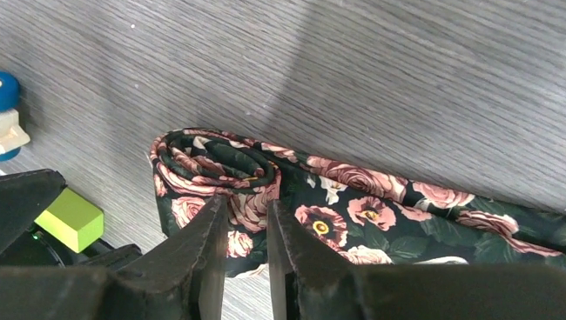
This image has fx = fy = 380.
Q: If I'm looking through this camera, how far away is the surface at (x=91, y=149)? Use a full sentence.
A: Along the camera's viewing axis, the surface at (x=91, y=149) is 8.9in out.
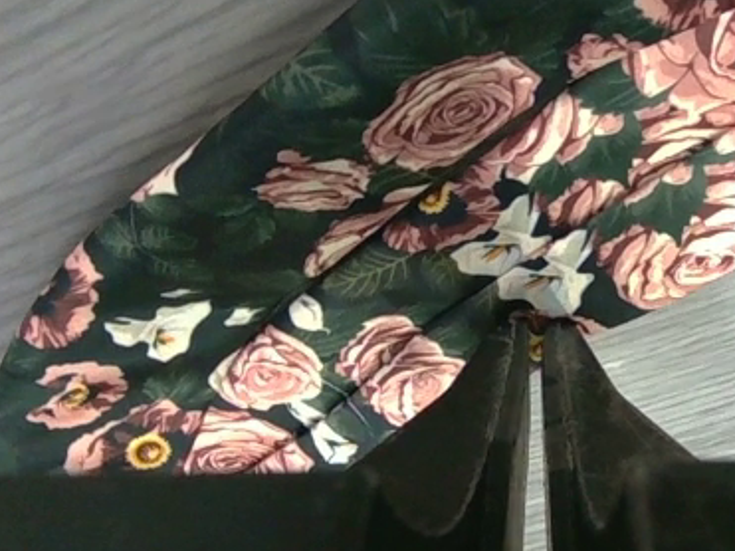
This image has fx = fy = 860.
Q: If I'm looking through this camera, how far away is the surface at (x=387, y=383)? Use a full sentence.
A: Along the camera's viewing axis, the surface at (x=387, y=383) is 6.0in out.
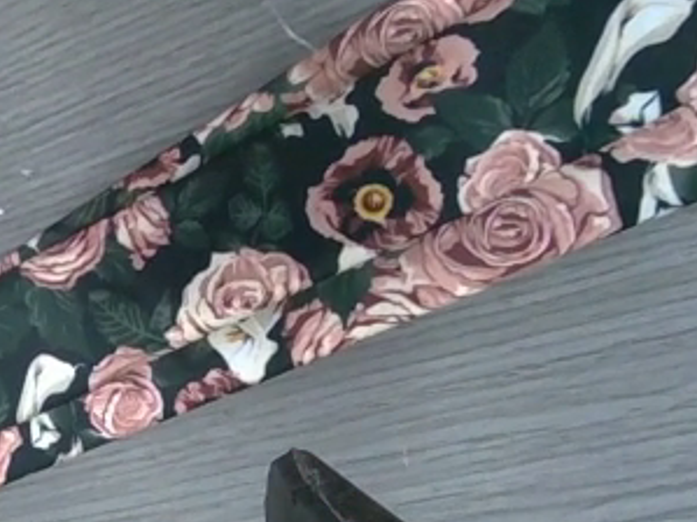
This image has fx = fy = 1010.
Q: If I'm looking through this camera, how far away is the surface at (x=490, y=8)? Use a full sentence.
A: Along the camera's viewing axis, the surface at (x=490, y=8) is 7.6in out.
